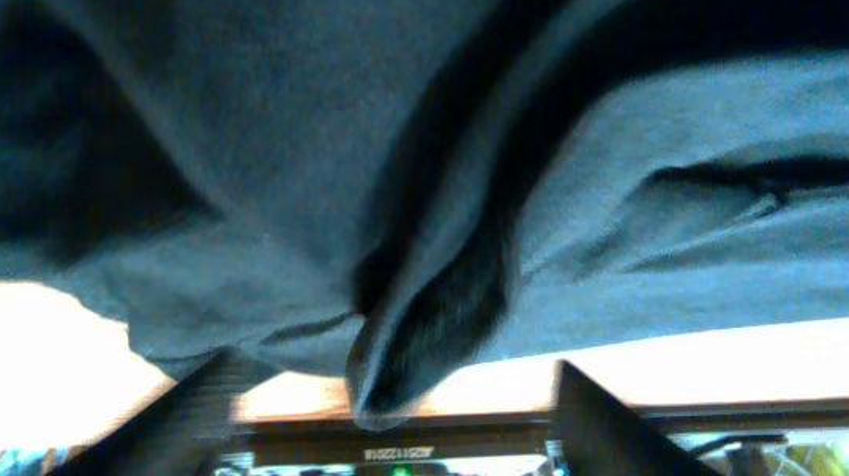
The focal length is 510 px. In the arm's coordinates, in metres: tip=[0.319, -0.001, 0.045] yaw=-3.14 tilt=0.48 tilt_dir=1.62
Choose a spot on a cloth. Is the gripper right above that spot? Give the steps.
Cloth: pixel (387, 145)
Going straight down, the gripper lands at: (391, 229)
Gap right in the picture ≈ -0.001 m
Gap up in the picture ≈ 0.023 m
Picture right, in the arm's axes = (cos(yaw), sin(yaw)) = (cos(-3.14), sin(-3.14)) = (-1.000, -0.002)
Picture up, in the arm's axes = (-sin(yaw), cos(yaw)) = (0.002, -1.000)
Move = gap right · picture right + gap up · picture up = -0.001 · (-1.000, -0.002) + 0.023 · (0.002, -1.000) = (0.001, -0.023) m
Goal = tip + move = (0.319, -0.001) + (0.001, -0.023) = (0.320, -0.024) m
Distance to move = √(0.001² + (-0.023)²) = 0.023 m
Lined up (within 0.02 m)? 0.023 ≥ 0.02, so no
